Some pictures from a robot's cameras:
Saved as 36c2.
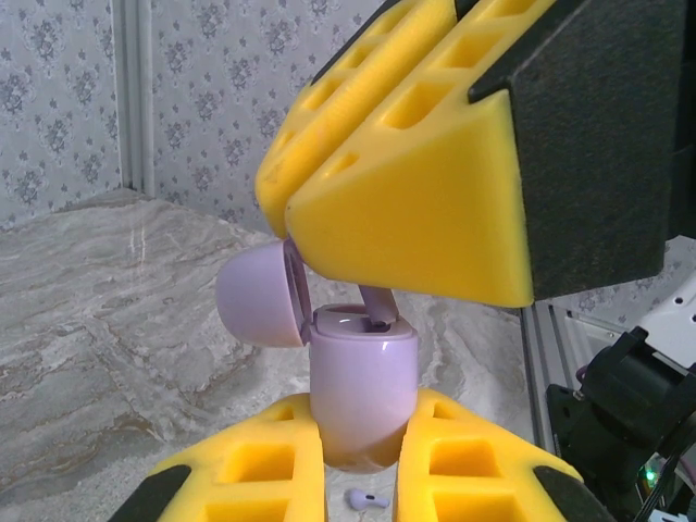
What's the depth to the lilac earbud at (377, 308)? About 7.8 centimetres
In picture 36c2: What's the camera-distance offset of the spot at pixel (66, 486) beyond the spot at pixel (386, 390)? About 23.5 centimetres
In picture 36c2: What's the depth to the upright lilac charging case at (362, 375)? About 7.2 centimetres
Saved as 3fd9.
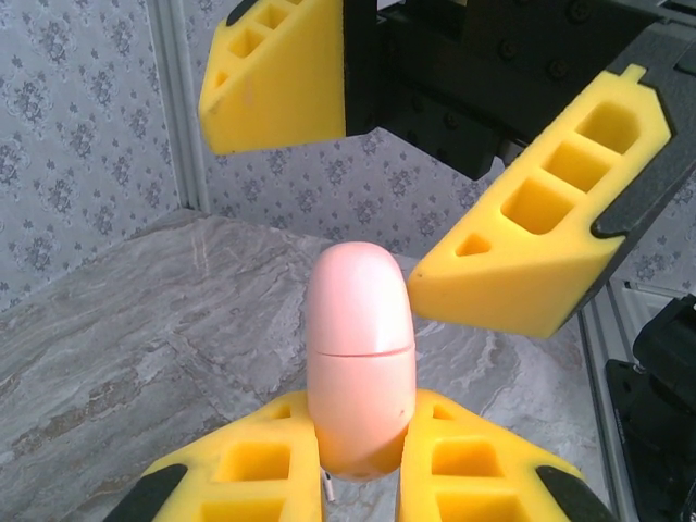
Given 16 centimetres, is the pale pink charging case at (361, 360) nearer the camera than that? Yes
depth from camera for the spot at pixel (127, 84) About 67.4 centimetres
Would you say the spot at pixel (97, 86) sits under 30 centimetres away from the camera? No
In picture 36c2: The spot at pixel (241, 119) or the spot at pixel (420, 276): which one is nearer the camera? The spot at pixel (420, 276)
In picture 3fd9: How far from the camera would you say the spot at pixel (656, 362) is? About 33.9 centimetres
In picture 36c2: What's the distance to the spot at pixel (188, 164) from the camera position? About 77.0 centimetres
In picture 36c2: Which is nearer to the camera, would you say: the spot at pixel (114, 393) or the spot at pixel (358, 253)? The spot at pixel (358, 253)
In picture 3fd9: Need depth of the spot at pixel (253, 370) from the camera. About 47.5 centimetres
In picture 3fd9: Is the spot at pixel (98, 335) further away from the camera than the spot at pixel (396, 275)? Yes
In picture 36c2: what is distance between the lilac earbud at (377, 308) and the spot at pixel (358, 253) About 1.6 centimetres
